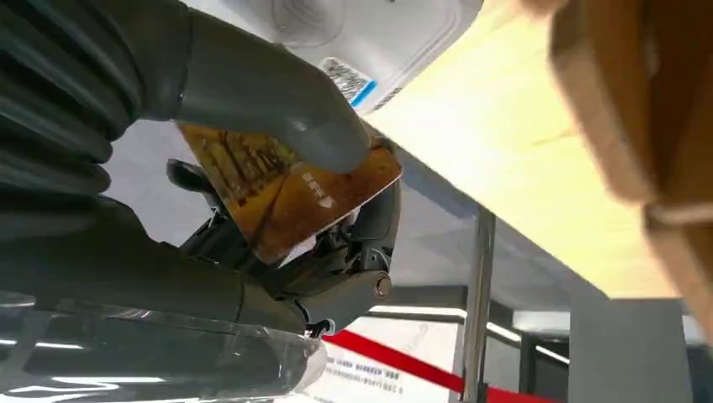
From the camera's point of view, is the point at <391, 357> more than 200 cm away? No
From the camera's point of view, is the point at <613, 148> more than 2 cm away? Yes
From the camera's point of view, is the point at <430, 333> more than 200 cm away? Yes
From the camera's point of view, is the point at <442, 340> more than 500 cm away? No
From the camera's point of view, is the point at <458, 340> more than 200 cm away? Yes
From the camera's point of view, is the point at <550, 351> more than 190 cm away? Yes
